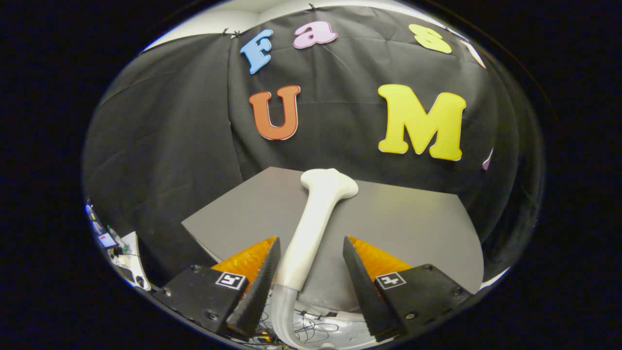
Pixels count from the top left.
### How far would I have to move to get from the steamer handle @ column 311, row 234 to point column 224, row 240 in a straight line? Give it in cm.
That's roughly 13.4 centimetres.

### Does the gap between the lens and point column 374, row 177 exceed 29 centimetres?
Yes

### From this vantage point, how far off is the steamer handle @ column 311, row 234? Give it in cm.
It's roughly 16.6 centimetres from the lens.

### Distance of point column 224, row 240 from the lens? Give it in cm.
About 18.4 centimetres from the camera.

